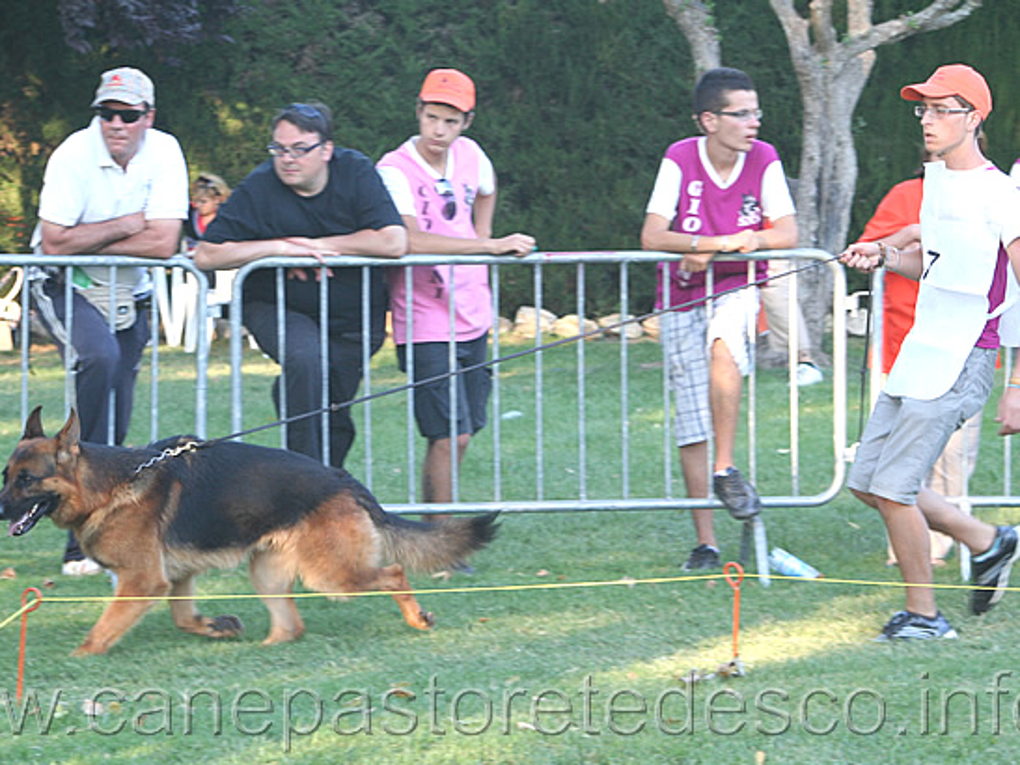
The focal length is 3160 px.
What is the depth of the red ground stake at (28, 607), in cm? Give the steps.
Endpoints: (37, 588), (15, 698)
Actual size ≈ 36.3 cm
Size in pixels = √((37 − 15)² + (698 − 588)²) = 112 px
Depth = focal length × actual size / size in pixels = 3160 × 36.3 / 112 = 1024.2 cm
